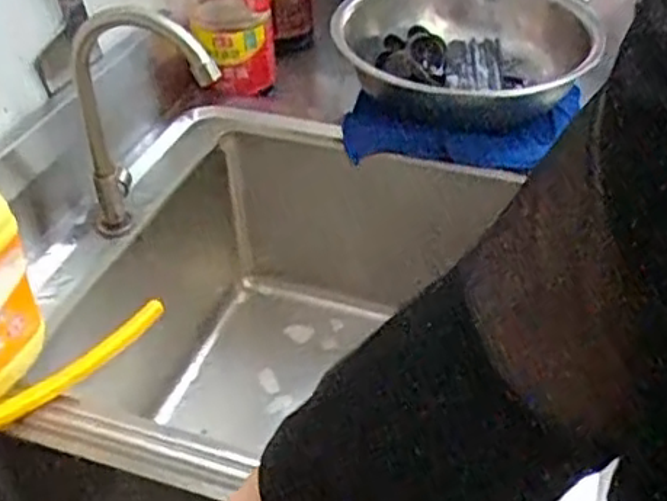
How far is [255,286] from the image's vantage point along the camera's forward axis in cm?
117.2

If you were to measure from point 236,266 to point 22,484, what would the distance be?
0.457m

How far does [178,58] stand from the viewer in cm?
100.5

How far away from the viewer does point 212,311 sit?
113.1 centimetres

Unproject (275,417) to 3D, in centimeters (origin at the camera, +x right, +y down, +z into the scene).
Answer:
(-7.4, 21.2, 103.6)

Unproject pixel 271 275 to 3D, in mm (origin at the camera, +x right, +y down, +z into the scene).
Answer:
(-91, 36, 1183)

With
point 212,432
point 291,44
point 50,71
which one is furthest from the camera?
point 291,44

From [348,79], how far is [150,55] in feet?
1.490

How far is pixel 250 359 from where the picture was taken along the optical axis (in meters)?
1.085

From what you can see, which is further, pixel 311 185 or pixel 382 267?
pixel 382 267

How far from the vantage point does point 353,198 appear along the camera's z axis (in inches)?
47.52

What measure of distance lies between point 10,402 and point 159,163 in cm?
37.1

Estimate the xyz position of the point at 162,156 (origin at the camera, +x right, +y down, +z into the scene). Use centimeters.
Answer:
(-20.7, -11.4, 97.9)

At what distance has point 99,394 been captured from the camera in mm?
1038

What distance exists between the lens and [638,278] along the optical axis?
111.0 cm

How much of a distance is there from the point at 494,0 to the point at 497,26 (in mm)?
50

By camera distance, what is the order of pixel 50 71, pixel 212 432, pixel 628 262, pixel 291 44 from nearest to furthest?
pixel 50 71 → pixel 212 432 → pixel 628 262 → pixel 291 44

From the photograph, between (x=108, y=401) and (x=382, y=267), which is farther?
(x=382, y=267)

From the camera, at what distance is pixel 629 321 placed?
1.094 meters

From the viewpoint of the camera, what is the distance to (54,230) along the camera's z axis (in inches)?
34.92

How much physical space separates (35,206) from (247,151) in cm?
29.2

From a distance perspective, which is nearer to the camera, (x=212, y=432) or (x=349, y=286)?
(x=212, y=432)

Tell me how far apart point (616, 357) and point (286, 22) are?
0.679 meters
